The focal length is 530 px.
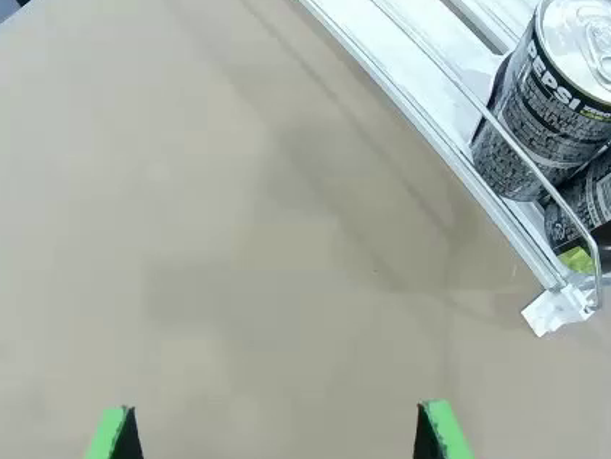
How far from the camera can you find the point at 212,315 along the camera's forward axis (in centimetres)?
26.5

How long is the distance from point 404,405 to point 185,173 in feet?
0.558

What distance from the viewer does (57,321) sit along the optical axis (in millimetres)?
270

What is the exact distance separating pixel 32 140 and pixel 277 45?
0.537 ft

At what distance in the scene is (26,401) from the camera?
26.0 cm

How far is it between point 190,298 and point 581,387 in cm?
21.4

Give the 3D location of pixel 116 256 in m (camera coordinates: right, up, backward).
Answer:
(-0.104, -0.014, -0.275)

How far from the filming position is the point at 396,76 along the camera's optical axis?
281mm

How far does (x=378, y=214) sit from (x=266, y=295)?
0.071 meters

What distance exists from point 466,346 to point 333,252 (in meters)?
0.084

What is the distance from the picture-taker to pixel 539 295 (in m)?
0.253

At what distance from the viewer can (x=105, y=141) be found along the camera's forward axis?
291 mm

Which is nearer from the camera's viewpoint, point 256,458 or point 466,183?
point 256,458

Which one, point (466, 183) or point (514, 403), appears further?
point (466, 183)

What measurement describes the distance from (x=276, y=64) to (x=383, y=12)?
7.2cm

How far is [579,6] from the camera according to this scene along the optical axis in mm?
154

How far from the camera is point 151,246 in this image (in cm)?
27.5

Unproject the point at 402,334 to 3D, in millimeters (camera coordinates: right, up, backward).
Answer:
(49, -53, -257)

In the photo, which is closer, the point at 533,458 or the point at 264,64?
the point at 533,458

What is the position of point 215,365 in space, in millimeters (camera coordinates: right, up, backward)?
(-46, -69, -259)

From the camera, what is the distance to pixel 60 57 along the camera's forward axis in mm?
308
